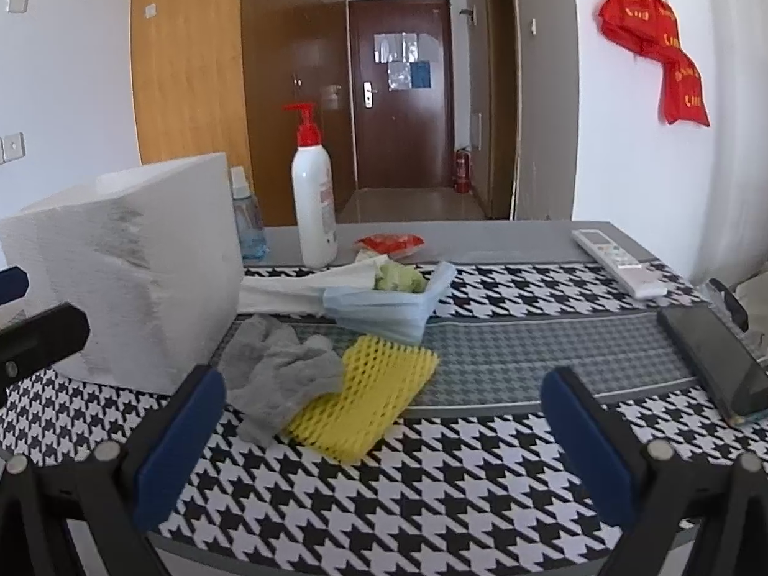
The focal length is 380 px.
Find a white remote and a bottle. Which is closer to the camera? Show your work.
White remote: pixel (635, 278), depth ~ 35.8 cm
Bottle: pixel (310, 166), depth ~ 42.3 cm
Comparison: 35.8 < 42.3
Answer: white remote
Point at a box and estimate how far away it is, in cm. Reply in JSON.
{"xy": [141, 247], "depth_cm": 21.1}
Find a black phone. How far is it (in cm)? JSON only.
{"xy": [693, 329], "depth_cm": 26.9}
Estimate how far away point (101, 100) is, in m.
1.152
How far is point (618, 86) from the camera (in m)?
1.099
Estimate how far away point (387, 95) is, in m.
3.616
